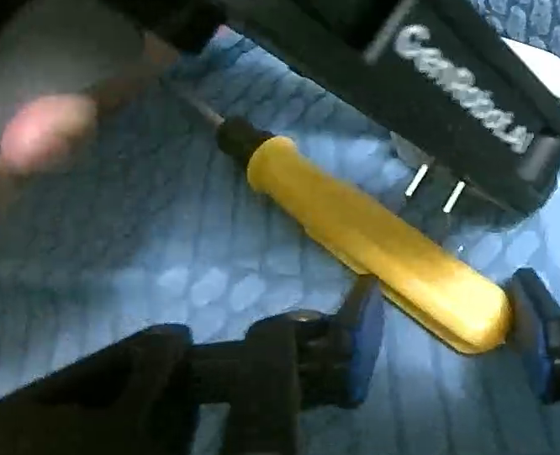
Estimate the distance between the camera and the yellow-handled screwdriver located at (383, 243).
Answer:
Roughly 166 mm
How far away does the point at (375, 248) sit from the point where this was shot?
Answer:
Roughly 166 mm
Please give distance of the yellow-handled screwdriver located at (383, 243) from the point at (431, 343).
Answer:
Roughly 30 mm
